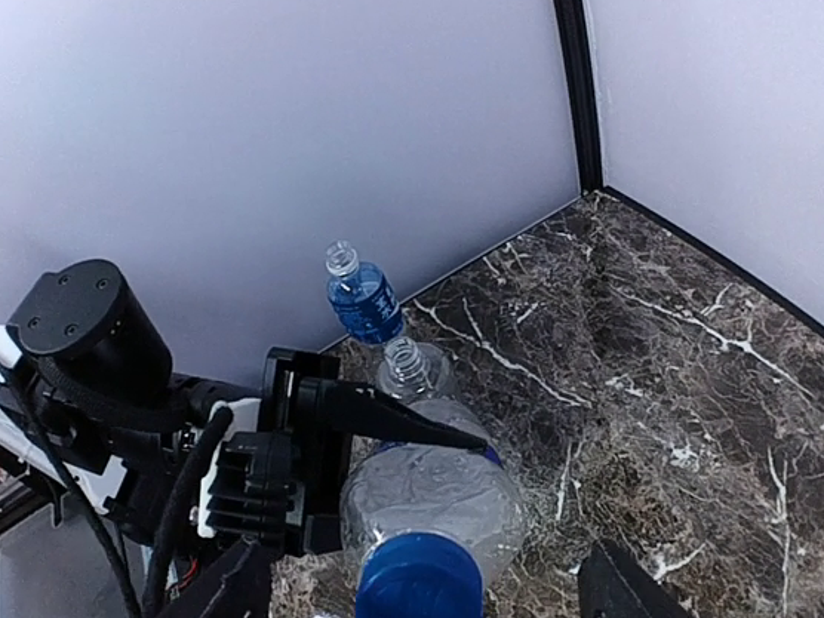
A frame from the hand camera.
With the blue cap seen at (420,590) as the fixed target, is the blue-labelled bottle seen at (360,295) moved down or up in the image? Format: JSON
Answer: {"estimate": "down"}
The blue-labelled bottle must be brought in line with the gripper. Does it move left or right in the image? Format: JSON
Answer: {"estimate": "right"}
Measured from the camera, is the blue-labelled bottle closer or farther than the blue cap seen at (420,590)? Format: JSON
Answer: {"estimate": "farther"}
